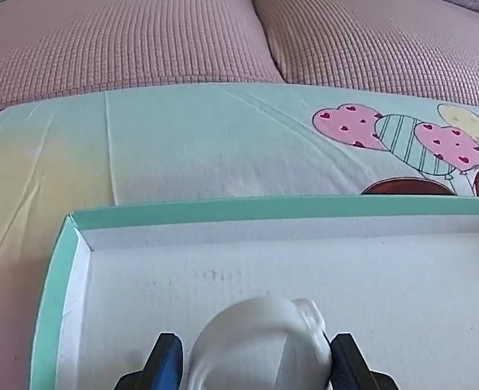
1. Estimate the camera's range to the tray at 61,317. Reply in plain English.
13.8cm or so.
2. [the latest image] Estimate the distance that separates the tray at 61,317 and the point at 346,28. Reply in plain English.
roughly 43.7cm
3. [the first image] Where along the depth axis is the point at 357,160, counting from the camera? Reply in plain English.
23.1cm or so.
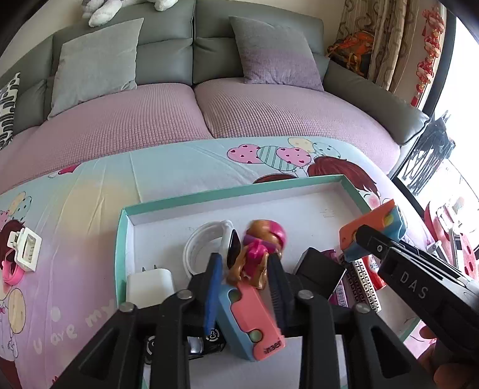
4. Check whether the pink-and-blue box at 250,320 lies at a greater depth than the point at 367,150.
no
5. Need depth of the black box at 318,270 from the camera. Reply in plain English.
14.6cm, roughly.
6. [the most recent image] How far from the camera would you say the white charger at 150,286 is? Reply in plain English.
It's about 12.5cm away.
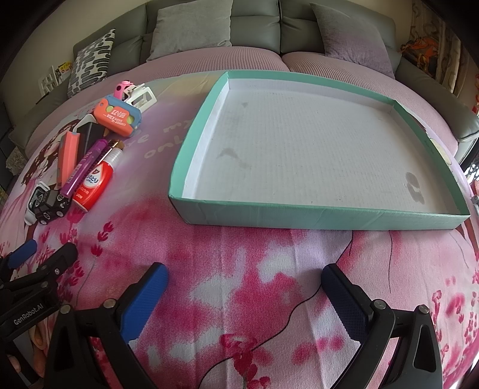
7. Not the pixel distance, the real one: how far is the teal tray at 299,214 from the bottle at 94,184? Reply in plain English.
Close to 18.0cm.
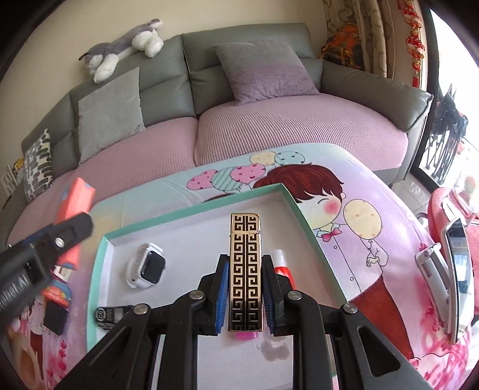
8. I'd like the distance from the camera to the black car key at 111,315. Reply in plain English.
It's roughly 14.8cm from the lens.
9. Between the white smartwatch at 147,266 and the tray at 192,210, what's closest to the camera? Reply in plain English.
Should be the white smartwatch.
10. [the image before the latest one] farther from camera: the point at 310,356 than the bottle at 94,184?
no
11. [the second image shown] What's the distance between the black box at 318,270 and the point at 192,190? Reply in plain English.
~17.1cm
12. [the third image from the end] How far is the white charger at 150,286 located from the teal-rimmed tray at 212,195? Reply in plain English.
approx 11.2cm
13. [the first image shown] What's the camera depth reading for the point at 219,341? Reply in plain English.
Looks like 10.8cm.
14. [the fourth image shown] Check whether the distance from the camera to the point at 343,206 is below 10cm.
no
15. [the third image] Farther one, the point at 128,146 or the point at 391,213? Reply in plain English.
It's the point at 128,146.
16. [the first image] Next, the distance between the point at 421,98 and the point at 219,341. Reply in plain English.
Around 30.1cm, point to point.
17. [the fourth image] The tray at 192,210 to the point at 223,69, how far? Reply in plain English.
Estimated: 82.7cm.
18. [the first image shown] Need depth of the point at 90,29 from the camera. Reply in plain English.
Close to 39.3cm.
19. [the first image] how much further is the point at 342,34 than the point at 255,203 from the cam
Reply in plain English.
It's 23.5cm farther away.
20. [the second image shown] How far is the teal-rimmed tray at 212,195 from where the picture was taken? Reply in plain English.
It's 20.4cm away.
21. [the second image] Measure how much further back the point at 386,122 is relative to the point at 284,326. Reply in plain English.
Roughly 56.8cm farther from the camera.
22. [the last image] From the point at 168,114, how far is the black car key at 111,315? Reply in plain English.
Around 87.2cm, point to point.
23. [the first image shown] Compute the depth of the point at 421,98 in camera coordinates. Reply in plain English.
I'd say 30.6cm.
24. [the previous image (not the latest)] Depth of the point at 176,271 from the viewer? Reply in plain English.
The camera is 10.6cm from the point at 176,271.
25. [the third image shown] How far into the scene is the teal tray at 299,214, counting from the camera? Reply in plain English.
Estimated at 9.9cm.
